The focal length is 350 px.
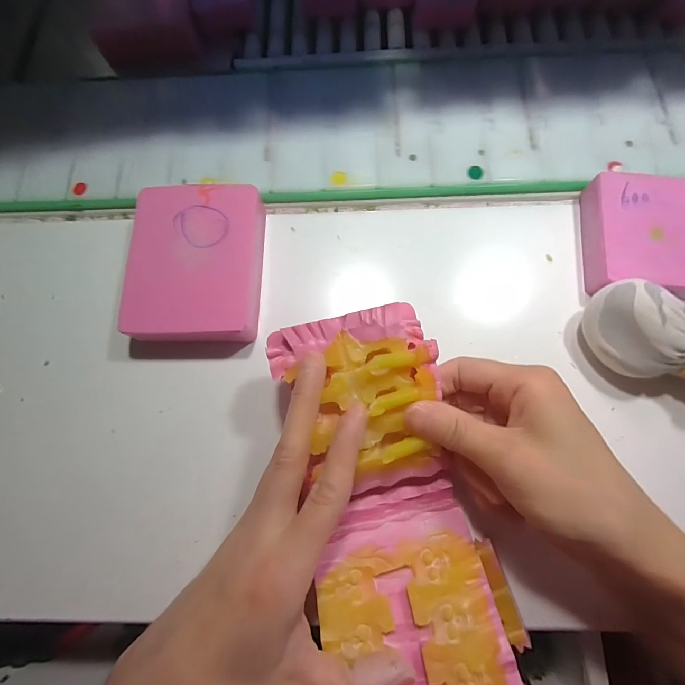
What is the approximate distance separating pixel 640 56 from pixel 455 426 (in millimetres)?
328

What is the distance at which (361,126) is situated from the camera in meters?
0.263

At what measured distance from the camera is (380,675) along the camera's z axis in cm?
14.2

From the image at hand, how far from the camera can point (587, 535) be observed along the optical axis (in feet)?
0.443

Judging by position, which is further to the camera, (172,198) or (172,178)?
(172,178)

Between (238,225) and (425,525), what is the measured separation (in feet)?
0.667

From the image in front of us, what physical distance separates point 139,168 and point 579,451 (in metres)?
0.328

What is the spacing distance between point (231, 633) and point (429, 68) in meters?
0.375

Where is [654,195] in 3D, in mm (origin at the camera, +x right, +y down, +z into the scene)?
(197, -93, 222)

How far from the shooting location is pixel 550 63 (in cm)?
27.1

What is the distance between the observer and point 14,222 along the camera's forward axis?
261 millimetres

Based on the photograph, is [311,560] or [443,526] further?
[443,526]

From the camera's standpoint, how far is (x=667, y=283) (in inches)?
8.32

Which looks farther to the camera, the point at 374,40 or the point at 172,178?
the point at 374,40

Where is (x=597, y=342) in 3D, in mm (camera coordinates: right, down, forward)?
(149, 0, 205)

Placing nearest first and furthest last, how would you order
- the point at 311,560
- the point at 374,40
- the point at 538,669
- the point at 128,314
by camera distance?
the point at 311,560 < the point at 128,314 < the point at 538,669 < the point at 374,40

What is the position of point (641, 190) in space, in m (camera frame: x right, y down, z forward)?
(0.190, -0.096, 0.223)

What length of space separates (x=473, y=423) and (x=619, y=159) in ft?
0.736

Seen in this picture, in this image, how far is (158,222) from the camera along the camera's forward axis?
0.226 meters

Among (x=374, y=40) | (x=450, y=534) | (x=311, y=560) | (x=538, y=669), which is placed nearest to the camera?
(x=311, y=560)

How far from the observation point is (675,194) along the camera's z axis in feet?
0.724

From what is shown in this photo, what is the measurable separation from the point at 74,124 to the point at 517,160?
339 millimetres

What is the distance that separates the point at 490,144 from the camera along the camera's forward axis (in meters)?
0.251
